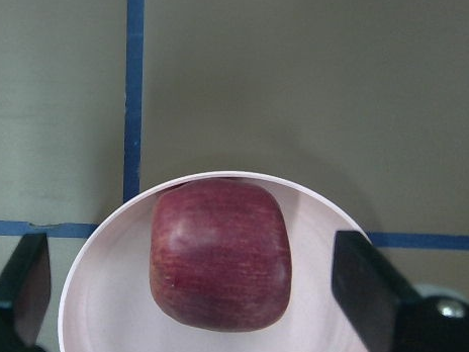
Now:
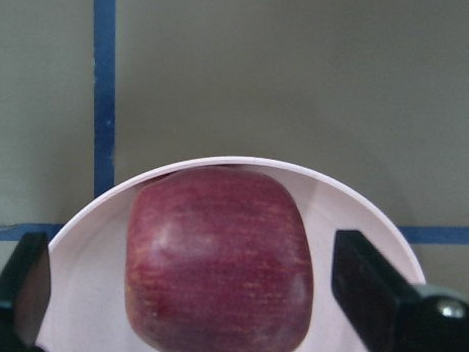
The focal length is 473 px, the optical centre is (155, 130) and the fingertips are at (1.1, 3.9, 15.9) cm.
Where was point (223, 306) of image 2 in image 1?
[223, 280]
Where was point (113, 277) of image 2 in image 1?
[137, 268]
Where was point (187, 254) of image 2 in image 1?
[197, 241]
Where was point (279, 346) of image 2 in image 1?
[265, 313]
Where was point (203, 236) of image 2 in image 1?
[209, 228]
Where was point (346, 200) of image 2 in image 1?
[323, 208]
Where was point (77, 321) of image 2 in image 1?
[106, 304]
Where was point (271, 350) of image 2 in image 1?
[259, 316]
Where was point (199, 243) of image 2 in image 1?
[206, 233]
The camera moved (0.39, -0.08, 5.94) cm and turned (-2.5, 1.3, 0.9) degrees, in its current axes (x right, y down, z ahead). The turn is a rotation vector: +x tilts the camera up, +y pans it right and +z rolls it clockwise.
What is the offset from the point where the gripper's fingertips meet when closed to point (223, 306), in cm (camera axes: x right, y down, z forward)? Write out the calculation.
In image 1: (223, 280)
Lens distortion: small
With the camera's turn undone = (223, 280) rotated by (2.5, -1.3, -0.9) degrees = (213, 256)
Shift in y = 256 - 306 = -50 px
Pixels from centre = 256 - 130 = 126 px
Depth = (focal length * move down - pixels from centre * move ahead) / shift = (473 * (-0.08) - 126 * 5.94) / (-50) = (-37.84 - 748.44) / (-50) = -786.28 / (-50) = 15.7 cm
Right of the camera = (x - centre x) * depth / focal length = (223 - 155) * 15.7 / 473 = 2.3 cm
Down from the camera = (y - centre y) * depth / focal length = (306 - 130) * 15.7 / 473 = 5.8 cm
From the fingertips = (right, down, depth) - fingertips = (2.3, 5.8, 15.7) - (1.1, 3.9, 15.9) = (1.2, 1.9, -0.2) cm
Between the fingers? no
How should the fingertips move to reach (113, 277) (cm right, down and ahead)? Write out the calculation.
In image 1: (137, 268)
Lens distortion: small
With the camera's turn undone = (137, 268) rotated by (2.5, -1.3, -0.9) degrees = (128, 246)
Shift in y = 246 - 277 = -31 px
Pixels from centre = 246 - 130 = 116 px
Depth = (focal length * move down - pixels from centre * move ahead) / shift = (473 * (-0.08) - 116 * 5.94) / (-31) = (-37.84 - 689.04) / (-31) = -726.88 / (-31) = 23.4 cm
Right of the camera = (x - centre x) * depth / focal length = (113 - 155) * 23.4 / 473 = -2.1 cm
Down from the camera = (y - centre y) * depth / focal length = (277 - 130) * 23.4 / 473 = 7.3 cm
From the fingertips = (right, down, depth) - fingertips = (-2.1, 7.3, 23.4) - (1.1, 3.9, 15.9) = (-3.2, 3.4, 7.5) cm
Between the fingers? no
